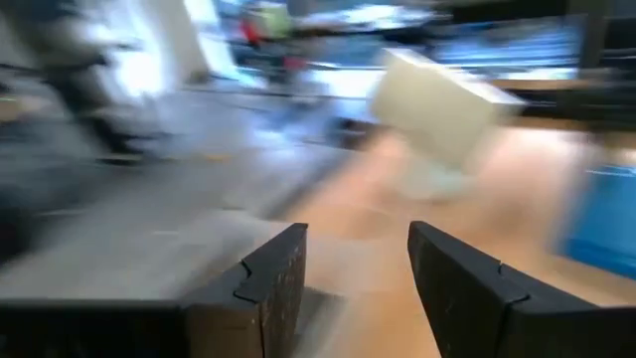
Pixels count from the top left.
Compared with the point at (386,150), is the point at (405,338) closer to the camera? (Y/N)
Y

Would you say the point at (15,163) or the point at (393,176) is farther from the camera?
the point at (15,163)

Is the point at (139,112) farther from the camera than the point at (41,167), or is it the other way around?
the point at (139,112)

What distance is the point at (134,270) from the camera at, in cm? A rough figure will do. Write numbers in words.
one hundred fifty-two centimetres

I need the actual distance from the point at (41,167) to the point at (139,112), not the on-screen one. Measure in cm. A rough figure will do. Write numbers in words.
eighty-three centimetres

